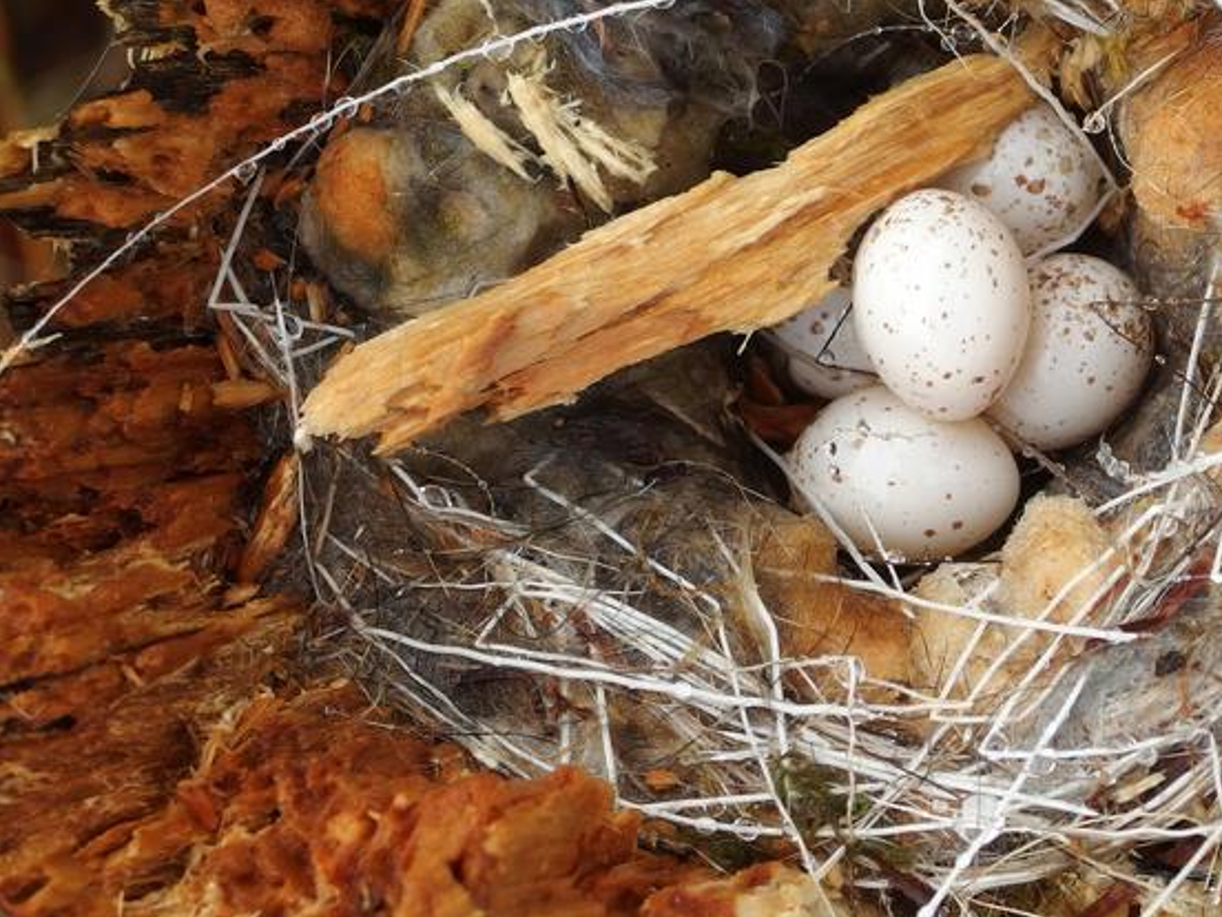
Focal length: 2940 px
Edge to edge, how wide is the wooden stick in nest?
About 9 millimetres
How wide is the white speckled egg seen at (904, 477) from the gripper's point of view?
About 10 millimetres
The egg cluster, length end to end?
About 32 millimetres
